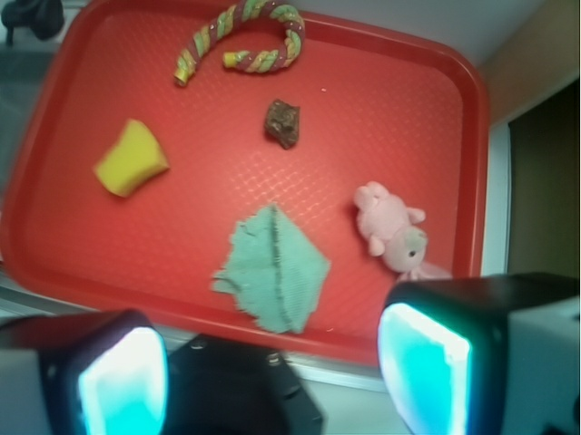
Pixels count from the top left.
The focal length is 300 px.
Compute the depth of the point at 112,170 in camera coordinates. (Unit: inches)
Estimated at 9 inches.

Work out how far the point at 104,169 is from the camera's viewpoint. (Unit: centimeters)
Roughly 24 centimeters from the viewpoint.

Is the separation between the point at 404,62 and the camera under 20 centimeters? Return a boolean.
False

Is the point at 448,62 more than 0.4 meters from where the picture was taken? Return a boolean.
False

